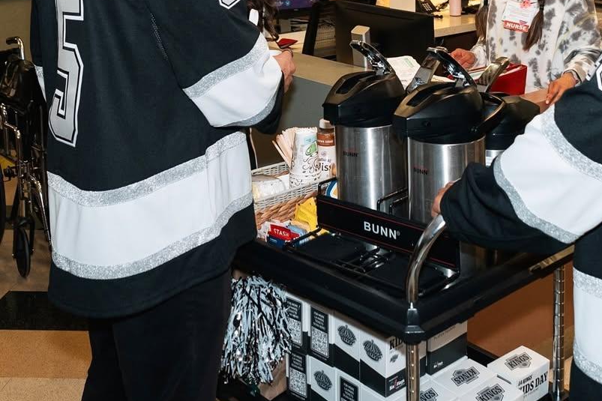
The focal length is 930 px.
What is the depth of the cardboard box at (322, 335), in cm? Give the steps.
Endpoints: (321, 308), (320, 360)
Physical span: about 11.2 cm
Span in pixels = sqrt((321 - 320)^2 + (360 - 308)^2) = 52 px
Distance = focal length * physical span / span in pixels = 930 * 11.2 / 52 = 200.3 cm
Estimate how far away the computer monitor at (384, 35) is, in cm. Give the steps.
Endpoints: (335, 31), (434, 30)
Physical span: about 37.6 cm
Span in pixels = sqrt((434 - 335)^2 + (31 - 30)^2) = 99 px
Distance = focal length * physical span / span in pixels = 930 * 37.6 / 99 = 353.2 cm
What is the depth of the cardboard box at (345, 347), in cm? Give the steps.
Endpoints: (336, 316), (358, 379)
Physical span: about 14.0 cm
Span in pixels = sqrt((358 - 336)^2 + (379 - 316)^2) = 67 px
Distance = focal length * physical span / span in pixels = 930 * 14.0 / 67 = 194.3 cm
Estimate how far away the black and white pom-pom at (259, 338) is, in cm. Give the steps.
Endpoints: (264, 279), (250, 386)
Physical span: about 23.8 cm
Span in pixels = sqrt((264 - 250)^2 + (386 - 279)^2) = 108 px
Distance = focal length * physical span / span in pixels = 930 * 23.8 / 108 = 204.9 cm
